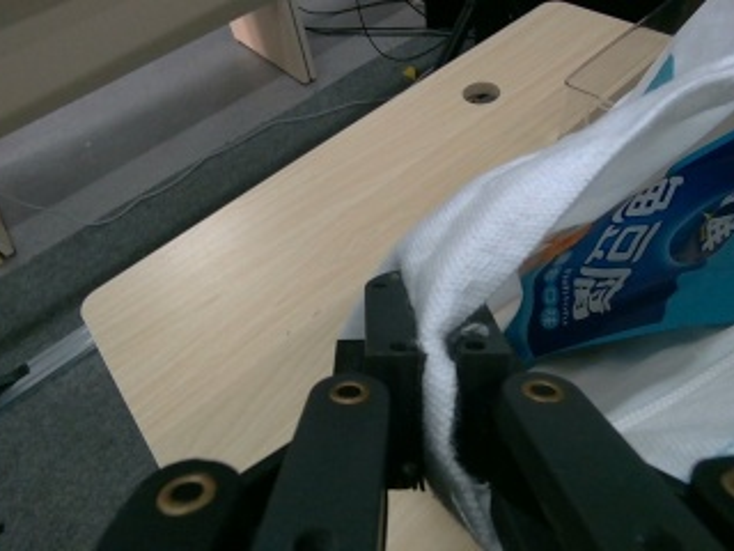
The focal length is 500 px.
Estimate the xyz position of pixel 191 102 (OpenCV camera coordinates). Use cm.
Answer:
(-66.6, -65.8, 190.3)

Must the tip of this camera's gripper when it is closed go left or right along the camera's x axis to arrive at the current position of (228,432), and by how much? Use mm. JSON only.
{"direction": "left", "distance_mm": 131}

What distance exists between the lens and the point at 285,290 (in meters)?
0.51

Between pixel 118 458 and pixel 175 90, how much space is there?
143.3cm

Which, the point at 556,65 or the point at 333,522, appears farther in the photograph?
the point at 556,65

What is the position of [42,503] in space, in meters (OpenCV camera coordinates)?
(-0.687, 0.484, 1.062)

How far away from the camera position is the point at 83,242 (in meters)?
1.53

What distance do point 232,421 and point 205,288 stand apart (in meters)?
0.16

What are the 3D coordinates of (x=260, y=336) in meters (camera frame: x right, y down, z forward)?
(-0.102, 0.058, 0.480)

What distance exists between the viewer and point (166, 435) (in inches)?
17.11

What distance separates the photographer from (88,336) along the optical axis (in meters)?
1.30

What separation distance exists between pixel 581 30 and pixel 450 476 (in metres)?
0.79

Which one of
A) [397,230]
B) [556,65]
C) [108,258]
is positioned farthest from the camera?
[108,258]

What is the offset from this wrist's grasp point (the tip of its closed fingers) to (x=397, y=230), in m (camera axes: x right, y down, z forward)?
(0.021, -0.055, 0.418)

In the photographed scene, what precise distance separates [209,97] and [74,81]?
59.7 cm

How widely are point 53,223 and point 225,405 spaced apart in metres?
1.47

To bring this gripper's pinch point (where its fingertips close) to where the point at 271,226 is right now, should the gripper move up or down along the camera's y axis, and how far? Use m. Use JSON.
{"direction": "up", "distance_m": 0.063}

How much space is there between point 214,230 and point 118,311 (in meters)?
0.13

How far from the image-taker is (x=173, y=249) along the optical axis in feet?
1.86

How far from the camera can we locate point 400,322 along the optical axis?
0.09 metres

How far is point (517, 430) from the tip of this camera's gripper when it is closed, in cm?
5.1

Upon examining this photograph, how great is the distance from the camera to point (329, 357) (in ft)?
1.49

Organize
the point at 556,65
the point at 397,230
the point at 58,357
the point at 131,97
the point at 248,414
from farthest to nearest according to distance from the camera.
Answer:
the point at 131,97, the point at 58,357, the point at 556,65, the point at 397,230, the point at 248,414

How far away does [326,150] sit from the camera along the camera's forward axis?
2.063 ft

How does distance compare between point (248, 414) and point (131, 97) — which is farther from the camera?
point (131, 97)

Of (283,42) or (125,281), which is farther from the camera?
(283,42)

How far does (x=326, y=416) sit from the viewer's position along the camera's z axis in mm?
67
